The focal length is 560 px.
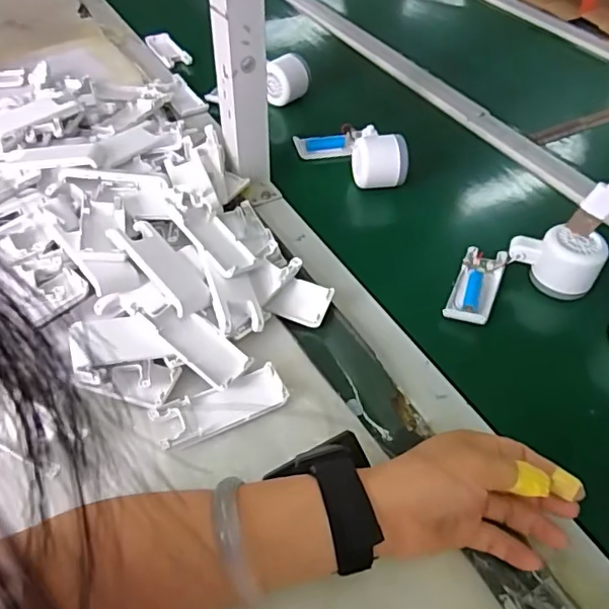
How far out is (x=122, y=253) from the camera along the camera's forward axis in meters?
0.481

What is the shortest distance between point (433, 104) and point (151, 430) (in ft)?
2.030

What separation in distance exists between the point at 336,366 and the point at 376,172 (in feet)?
0.880

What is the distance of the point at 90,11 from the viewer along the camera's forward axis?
0.997 m

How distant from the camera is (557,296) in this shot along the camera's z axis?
0.560m

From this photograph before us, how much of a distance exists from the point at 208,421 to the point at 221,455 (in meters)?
0.029

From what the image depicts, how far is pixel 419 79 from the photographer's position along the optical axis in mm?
856

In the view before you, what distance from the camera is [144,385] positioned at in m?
0.443

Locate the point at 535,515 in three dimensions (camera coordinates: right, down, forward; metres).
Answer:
(0.152, 0.138, 0.370)

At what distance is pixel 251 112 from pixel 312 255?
163 millimetres

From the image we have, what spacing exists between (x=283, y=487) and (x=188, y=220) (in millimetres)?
272

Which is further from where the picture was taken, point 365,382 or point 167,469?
point 365,382

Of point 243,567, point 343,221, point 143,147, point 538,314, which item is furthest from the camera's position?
point 343,221

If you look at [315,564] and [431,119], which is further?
[431,119]

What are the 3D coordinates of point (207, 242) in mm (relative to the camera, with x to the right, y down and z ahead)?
(-88, -56, 509)

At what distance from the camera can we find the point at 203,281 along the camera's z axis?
0.494 meters

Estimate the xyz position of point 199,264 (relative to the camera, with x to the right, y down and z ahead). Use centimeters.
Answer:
(-9.6, -3.6, 50.8)

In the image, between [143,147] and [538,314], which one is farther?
[143,147]

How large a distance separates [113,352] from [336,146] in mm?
411

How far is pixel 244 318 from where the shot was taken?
0.487 m

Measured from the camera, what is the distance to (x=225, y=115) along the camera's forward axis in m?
0.591

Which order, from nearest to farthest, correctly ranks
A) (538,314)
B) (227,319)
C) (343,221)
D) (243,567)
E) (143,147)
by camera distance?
1. (243,567)
2. (227,319)
3. (538,314)
4. (143,147)
5. (343,221)

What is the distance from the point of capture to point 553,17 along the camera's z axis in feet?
3.367
